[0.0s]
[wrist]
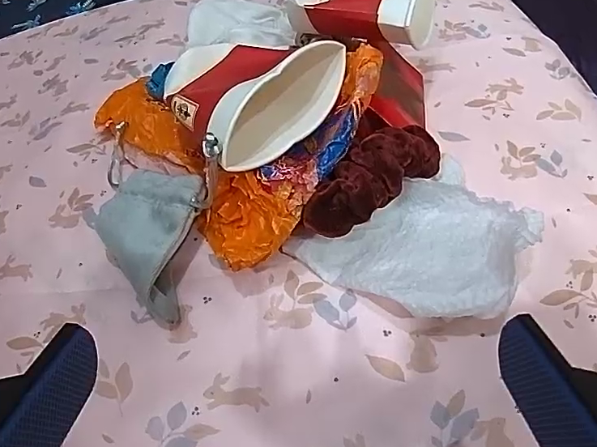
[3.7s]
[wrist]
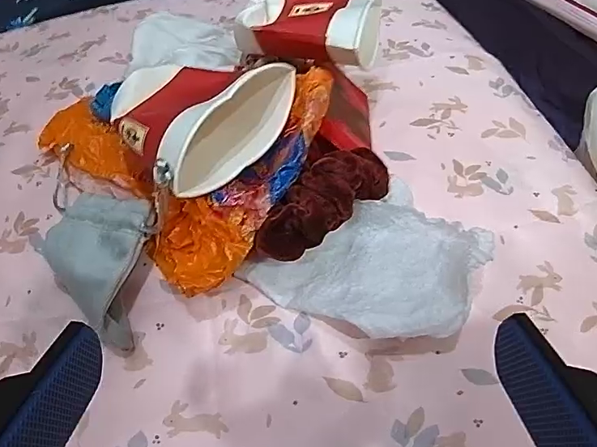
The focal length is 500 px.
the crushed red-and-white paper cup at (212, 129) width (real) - 8.6 centimetres
